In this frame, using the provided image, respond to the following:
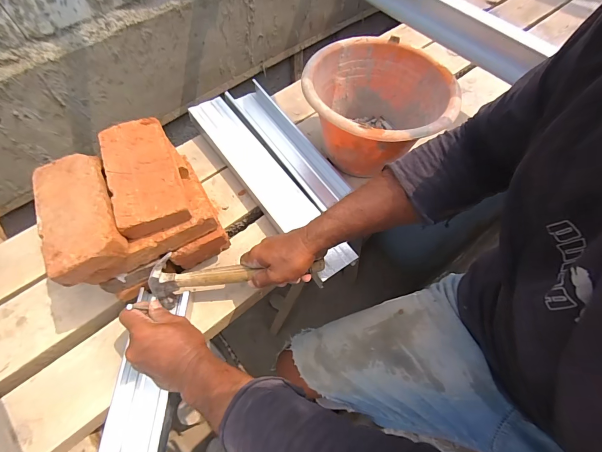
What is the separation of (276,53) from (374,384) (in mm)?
1394

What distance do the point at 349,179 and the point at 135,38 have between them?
92.0 centimetres

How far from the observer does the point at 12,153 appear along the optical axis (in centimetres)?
103.5

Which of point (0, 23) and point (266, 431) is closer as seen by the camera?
point (266, 431)

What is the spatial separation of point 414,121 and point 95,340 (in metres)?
0.660

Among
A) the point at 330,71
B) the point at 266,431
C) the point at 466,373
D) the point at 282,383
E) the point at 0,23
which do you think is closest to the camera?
the point at 266,431

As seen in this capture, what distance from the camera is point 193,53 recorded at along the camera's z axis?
1.192 meters

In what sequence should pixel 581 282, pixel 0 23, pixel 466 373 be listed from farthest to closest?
pixel 0 23, pixel 466 373, pixel 581 282

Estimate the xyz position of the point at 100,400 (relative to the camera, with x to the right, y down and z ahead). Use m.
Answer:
(-0.287, 0.250, 0.454)

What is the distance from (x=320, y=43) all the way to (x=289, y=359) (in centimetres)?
150.1

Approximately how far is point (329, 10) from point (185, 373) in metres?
1.580

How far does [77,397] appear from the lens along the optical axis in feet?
1.495

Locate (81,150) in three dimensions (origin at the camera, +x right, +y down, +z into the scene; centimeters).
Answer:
(-80.8, -27.7, 116.9)

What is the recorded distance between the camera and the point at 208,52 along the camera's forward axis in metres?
1.226

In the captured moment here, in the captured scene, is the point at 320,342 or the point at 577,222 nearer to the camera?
the point at 577,222

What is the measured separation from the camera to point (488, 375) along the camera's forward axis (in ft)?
1.319

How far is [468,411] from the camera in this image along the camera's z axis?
393 mm

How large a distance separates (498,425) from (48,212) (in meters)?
0.614

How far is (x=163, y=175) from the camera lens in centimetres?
45.2

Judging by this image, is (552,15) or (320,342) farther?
(552,15)

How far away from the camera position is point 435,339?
17.97 inches

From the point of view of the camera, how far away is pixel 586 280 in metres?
0.211

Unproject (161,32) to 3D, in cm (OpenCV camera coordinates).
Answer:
(-47.2, -65.5, 107.2)
